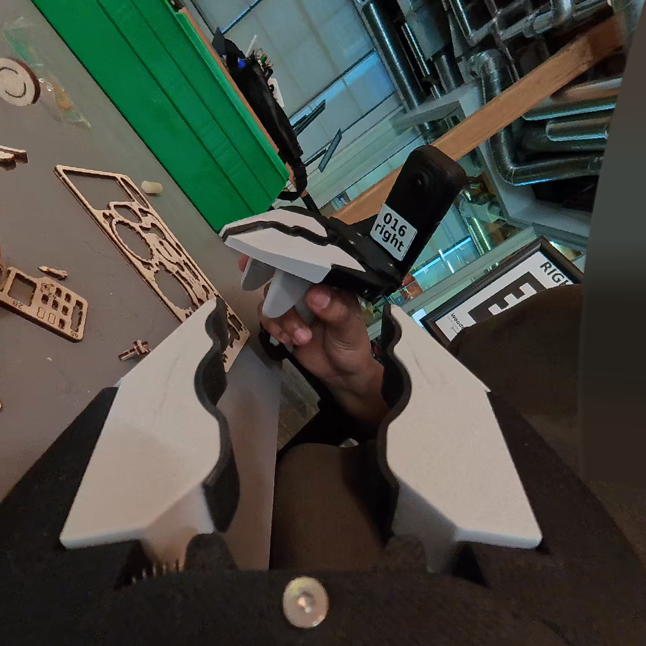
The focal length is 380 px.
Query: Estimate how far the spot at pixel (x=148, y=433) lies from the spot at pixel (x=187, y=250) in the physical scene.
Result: They're about 11.7 inches apart.
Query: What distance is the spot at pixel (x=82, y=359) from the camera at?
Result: Roughly 6.6 inches.
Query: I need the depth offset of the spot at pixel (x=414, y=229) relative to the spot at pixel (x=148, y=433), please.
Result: Around 8.8 inches deeper.
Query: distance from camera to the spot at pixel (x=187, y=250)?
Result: Around 13.7 inches.
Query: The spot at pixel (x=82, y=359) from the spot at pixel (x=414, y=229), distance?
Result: It comes to 9.3 inches.
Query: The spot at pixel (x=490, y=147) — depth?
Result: 157.2 inches, roughly.
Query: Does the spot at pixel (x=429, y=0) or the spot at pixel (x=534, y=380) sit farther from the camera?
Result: The spot at pixel (x=429, y=0) is farther.
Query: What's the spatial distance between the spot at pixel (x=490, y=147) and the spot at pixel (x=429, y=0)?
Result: roughly 75.2 inches
